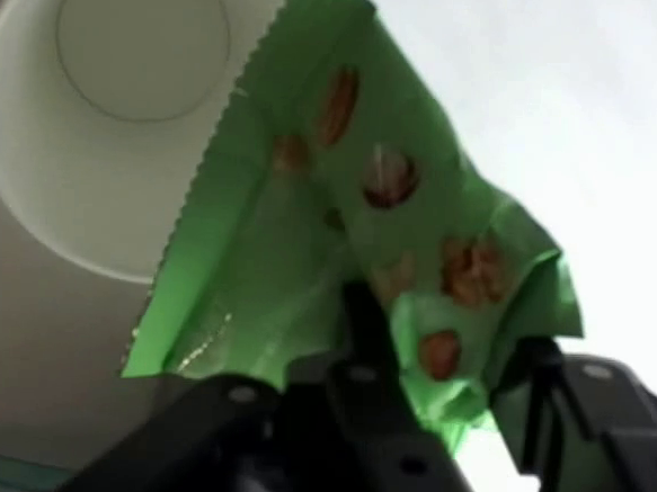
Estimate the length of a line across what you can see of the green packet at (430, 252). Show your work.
Actual span ≈ 7.8 cm
Edges: (200, 162), (580, 312)
Span in pixels = √((580 - 200)² + (312 - 162)²) = 409 px
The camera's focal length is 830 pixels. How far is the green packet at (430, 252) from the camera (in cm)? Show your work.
Distance from the camera = focal length · actual span / span in pixels = 830 · 7.8 / 409 = 15.8 cm
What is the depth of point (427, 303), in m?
0.15
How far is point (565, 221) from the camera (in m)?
0.38
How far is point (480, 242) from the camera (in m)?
0.15
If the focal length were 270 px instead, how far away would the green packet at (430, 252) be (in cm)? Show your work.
Distance from the camera = focal length · actual span / span in pixels = 270 · 7.8 / 409 = 5.1 cm
